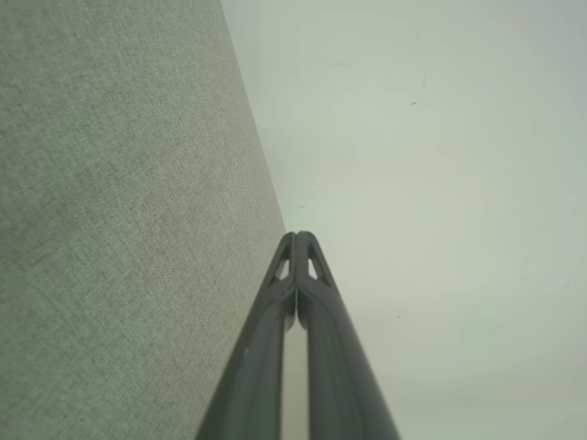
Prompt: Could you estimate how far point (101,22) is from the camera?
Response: 17.8 cm

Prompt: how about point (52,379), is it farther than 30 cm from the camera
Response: no

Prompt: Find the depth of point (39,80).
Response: 13.8 cm

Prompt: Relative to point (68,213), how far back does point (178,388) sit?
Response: 5.7 cm

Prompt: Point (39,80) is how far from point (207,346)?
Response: 20.8 cm

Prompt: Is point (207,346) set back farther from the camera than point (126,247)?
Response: yes

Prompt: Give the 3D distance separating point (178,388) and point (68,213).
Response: 14.1 cm

